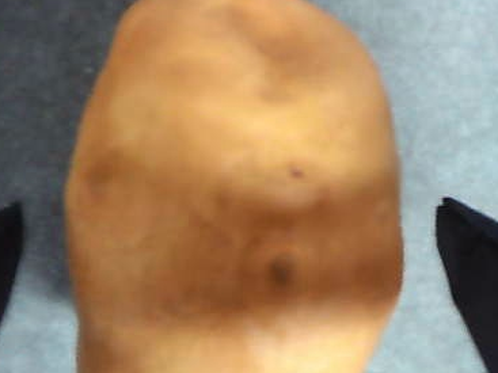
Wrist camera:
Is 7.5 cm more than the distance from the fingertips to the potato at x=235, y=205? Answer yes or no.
yes
